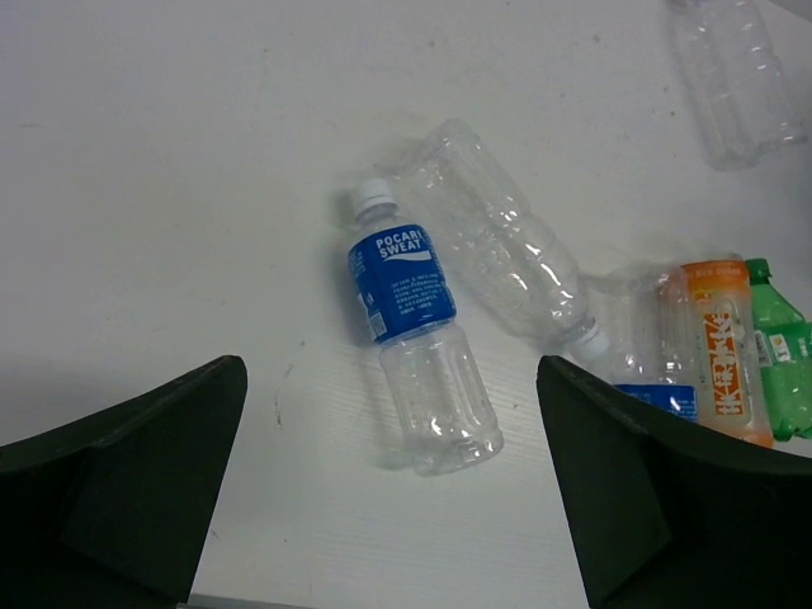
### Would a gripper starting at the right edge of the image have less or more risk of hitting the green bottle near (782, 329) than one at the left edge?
more

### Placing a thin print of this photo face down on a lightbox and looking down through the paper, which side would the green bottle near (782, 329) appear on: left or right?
left

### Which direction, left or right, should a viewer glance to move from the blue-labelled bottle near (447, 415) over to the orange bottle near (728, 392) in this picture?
right

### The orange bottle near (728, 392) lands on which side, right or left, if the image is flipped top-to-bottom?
right

